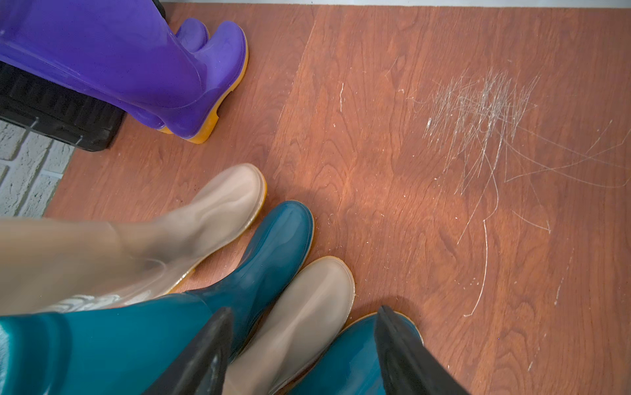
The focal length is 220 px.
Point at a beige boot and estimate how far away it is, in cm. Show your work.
Location: (305, 320)
Opposite edges: (267, 316), (319, 355)
Apparent span = sqrt((319 - 267)^2 + (355 - 316)^2) = 65 px
Actual span ≈ 7.5 cm
Distance = focal length * actual span / apparent span = 220 * 7.5 / 65 = 25.4 cm
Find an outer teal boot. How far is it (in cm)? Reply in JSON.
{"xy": [347, 372], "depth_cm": 24.1}
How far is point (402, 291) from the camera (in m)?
0.293
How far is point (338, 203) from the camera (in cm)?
33.8
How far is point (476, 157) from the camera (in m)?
0.303
